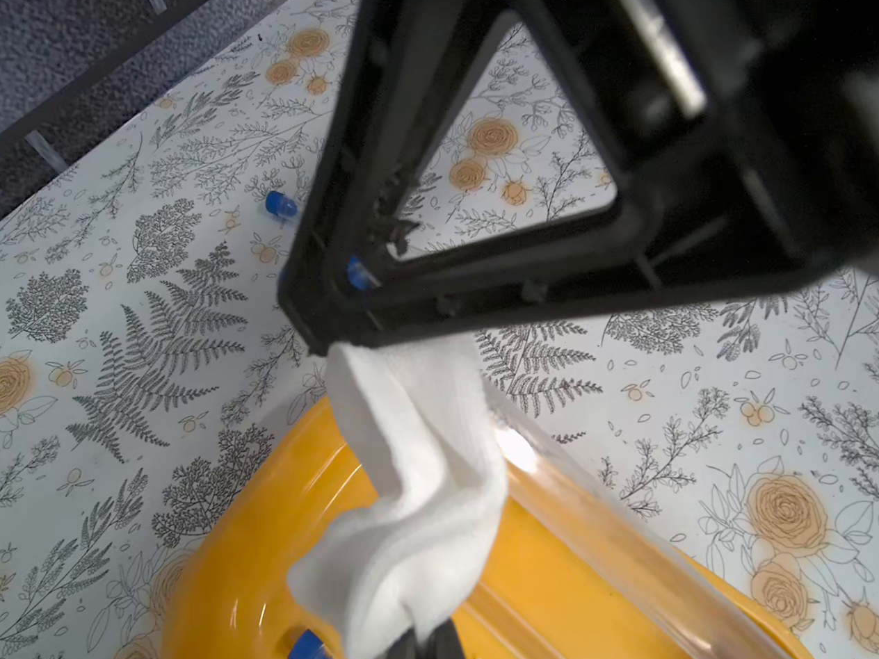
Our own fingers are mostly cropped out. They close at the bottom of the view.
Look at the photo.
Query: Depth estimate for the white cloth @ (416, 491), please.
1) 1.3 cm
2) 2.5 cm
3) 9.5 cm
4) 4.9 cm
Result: 3
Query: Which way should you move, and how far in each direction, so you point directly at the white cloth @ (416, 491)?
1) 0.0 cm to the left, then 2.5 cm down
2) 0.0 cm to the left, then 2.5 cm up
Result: 2
